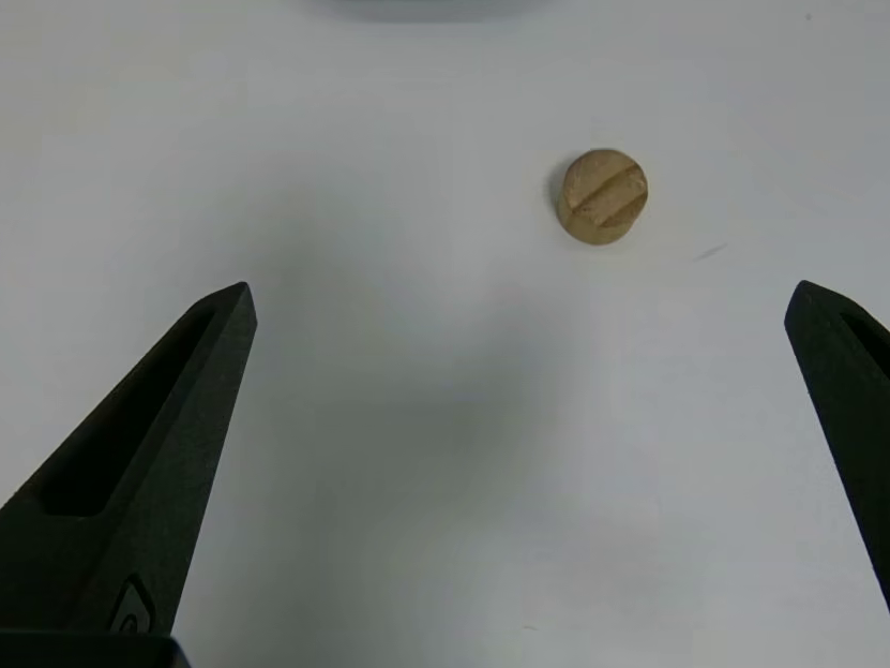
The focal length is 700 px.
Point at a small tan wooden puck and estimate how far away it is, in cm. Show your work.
Pixel: (603, 199)
Edge pixels: (574, 236), (627, 156)
Apparent span = sqrt((627 - 574)^2 + (236 - 156)^2) = 96 px
Actual span ≈ 3.5 cm
Distance from the camera = focal length * actual span / apparent span = 700 * 3.5 / 96 = 25.5 cm
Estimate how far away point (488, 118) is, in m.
0.285
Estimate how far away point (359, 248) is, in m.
0.276
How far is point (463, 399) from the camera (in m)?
0.264
